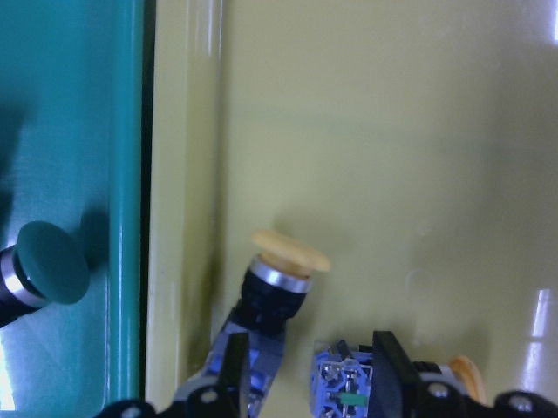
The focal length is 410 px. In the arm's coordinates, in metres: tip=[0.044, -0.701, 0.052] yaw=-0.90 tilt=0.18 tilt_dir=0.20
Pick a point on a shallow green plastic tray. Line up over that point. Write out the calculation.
Shallow green plastic tray: pixel (71, 54)
Where the gripper would land: (297, 326)
Error right in the picture ≈ -0.107 m
Error up in the picture ≈ 0.136 m
Picture right, in the arm's axes = (cos(yaw), sin(yaw)) = (cos(-0.90), sin(-0.90)) = (0.622, -0.783)
Picture up, in the arm's axes = (-sin(yaw), cos(yaw)) = (0.783, 0.622)
Move = error right * picture right + error up * picture up = -0.107 * (0.622, -0.783) + 0.136 * (0.783, 0.622) = (0.040, 0.168) m
New position = tip + move = (0.044, -0.701) + (0.040, 0.168) = (0.084, -0.533) m
Length of the move = sqrt(0.040^2 + 0.168^2) = 0.173 m
Lined up already (within 0.02 m)? 0.173 >= 0.02, so no
